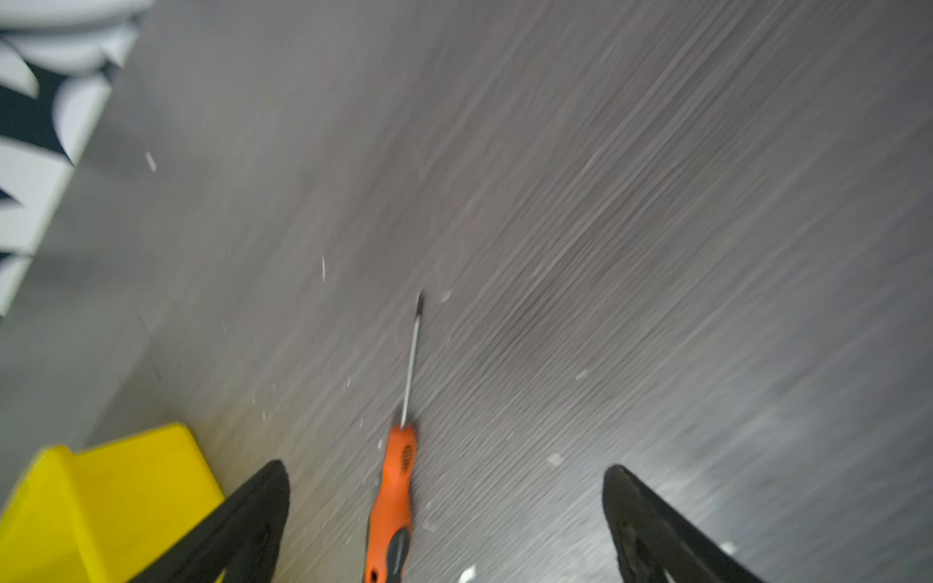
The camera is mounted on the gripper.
TCP correction for the small screwdriver (inches; use signs: + is right and up): (-1.3, -3.8)
range to the small screwdriver (inches): 7.1
